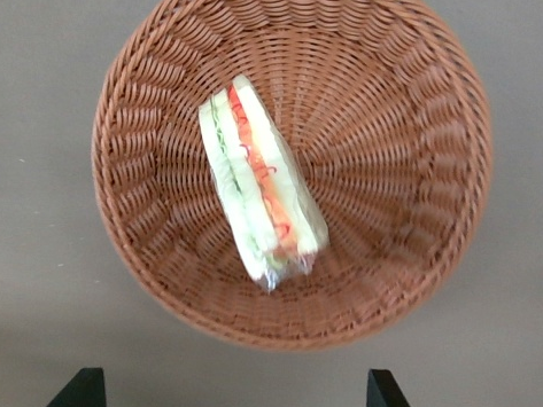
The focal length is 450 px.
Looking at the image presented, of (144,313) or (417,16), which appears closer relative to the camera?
(417,16)

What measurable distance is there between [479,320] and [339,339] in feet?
0.501

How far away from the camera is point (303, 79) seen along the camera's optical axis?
349mm

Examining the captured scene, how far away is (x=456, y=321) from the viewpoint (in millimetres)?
415

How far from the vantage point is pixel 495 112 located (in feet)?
1.202

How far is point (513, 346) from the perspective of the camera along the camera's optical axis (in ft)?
1.378

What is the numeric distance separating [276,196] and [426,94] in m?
0.147

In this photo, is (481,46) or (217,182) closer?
(217,182)

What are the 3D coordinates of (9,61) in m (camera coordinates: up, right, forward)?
(0.115, -0.213, 0.369)

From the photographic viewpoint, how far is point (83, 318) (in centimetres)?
42.8

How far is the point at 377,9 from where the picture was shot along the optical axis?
0.997ft

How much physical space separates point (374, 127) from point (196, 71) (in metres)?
0.146

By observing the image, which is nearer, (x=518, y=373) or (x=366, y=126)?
(x=366, y=126)

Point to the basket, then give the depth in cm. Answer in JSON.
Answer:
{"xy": [408, 102], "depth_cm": 35.3}

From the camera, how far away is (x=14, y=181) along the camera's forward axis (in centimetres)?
39.5

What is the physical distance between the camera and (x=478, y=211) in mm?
327

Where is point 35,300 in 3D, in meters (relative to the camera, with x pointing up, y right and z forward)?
(-0.095, -0.229, 0.424)

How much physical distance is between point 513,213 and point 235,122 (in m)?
0.256
